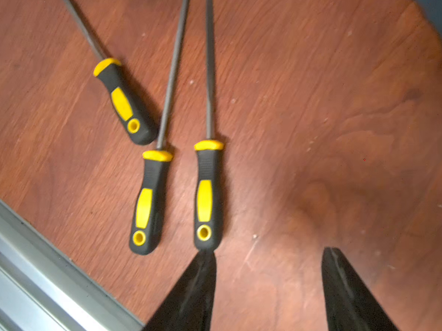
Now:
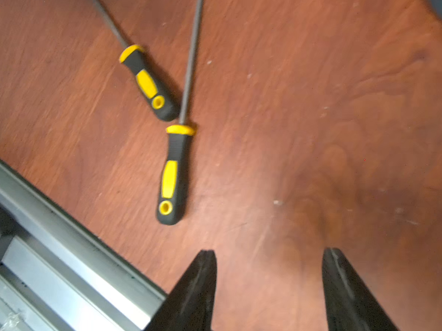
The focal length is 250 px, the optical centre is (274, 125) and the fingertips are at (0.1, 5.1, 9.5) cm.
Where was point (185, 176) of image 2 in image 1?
[161, 203]
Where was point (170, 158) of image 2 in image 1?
[145, 186]
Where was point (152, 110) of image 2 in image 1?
[127, 133]
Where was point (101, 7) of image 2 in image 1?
[75, 10]
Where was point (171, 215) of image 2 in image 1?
[144, 246]
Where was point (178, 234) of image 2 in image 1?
[153, 261]
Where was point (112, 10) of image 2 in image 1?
[87, 14]
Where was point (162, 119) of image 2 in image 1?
[138, 143]
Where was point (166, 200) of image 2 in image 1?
[140, 230]
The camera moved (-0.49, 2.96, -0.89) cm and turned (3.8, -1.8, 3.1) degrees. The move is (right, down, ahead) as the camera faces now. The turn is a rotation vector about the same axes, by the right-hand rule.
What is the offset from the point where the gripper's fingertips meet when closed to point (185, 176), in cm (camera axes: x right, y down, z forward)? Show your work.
In image 1: (161, 203)
Lens distortion: small
Without the rotation = (161, 203) rotated by (-3.8, 1.8, -3.1) degrees = (173, 226)
Parallax in y = 226 - 176 = 50 px
Pixels from centre = 226 - 125 = 101 px
Depth = (focal length * move down - pixels from centre * move ahead) / parallax = (250 * 2.96 - 101 * (-0.89)) / 50 = (740 - (-89.89)) / 50 = 829.89 / 50 = 16.6 cm
Right of the camera ≈ -6.0 cm
Down from the camera ≈ 3.2 cm
From the fingertips = (right, down, depth) - fingertips = (-6.0, 3.2, 16.6) - (0.1, 5.1, 9.5) = (-6.1, -1.9, 7.1) cm
Between the fingers? no
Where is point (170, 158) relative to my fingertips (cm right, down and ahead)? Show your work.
In image 1: (145, 186)
Lens distortion: small
Without the rotation = (145, 186) rotated by (-3.8, 1.8, -3.1) degrees = (156, 210)
Parallax in y = 210 - 158 = 52 px
Pixels from centre = 210 - 125 = 85 px
Depth = (focal length * move down - pixels from centre * move ahead) / parallax = (250 * 2.96 - 85 * (-0.89)) / 52 = (740 - (-75.65)) / 52 = 815.65 / 52 = 15.7 cm
Right of the camera = (x - centre x) * depth / focal length = (170 - 274) * 15.7 / 250 = -6.5 cm
Down from the camera = (y - centre y) * depth / focal length = (158 - 125) * 15.7 / 250 = 2.1 cm
From the fingertips = (right, down, depth) - fingertips = (-6.5, 2.1, 15.7) - (0.1, 5.1, 9.5) = (-6.6, -3.0, 6.2) cm
Between the fingers? no
